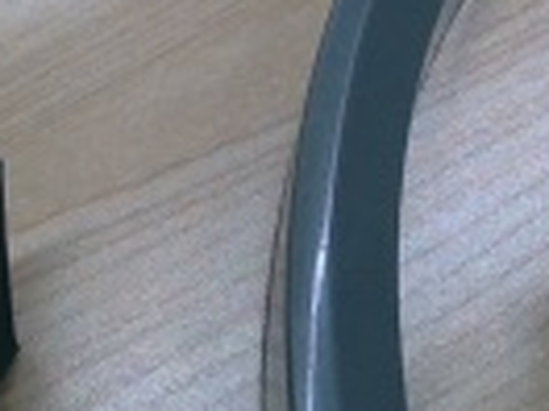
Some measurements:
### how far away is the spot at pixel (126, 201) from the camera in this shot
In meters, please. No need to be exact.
I'd say 0.11 m.

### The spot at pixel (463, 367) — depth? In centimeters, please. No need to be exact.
Around 11 cm.

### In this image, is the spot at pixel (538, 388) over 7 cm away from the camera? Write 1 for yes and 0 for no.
1

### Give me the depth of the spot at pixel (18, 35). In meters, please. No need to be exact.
That's 0.12 m.

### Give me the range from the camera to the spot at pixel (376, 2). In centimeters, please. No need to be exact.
Looks like 9 cm.

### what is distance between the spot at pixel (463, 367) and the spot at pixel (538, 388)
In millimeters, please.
About 9 mm, straight-line.

